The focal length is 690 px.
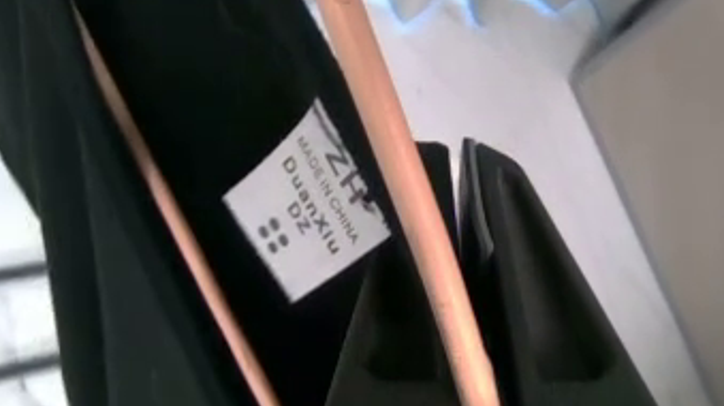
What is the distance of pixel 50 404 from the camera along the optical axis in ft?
3.351

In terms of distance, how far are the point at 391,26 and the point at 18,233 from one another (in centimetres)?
82.9

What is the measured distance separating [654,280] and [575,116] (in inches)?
15.76

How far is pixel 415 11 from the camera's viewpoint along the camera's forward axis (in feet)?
4.902

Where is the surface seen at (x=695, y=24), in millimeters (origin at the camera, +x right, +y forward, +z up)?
(653, 1305, 349)

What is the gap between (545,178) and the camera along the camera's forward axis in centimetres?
145.4

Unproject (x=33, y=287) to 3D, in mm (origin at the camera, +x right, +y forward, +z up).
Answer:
(-495, 1070, -127)

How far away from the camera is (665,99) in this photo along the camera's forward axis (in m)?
1.377

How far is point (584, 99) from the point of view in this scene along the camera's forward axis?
1557 mm

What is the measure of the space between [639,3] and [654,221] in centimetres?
52.9

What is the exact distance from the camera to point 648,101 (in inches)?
55.62

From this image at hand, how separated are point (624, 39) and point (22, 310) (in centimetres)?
125.3

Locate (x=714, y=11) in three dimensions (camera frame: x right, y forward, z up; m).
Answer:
(0.672, 1.267, 0.364)

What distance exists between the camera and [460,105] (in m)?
1.454

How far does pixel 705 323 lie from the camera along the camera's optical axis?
1.344 meters

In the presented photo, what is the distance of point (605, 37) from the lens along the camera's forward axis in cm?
166.1
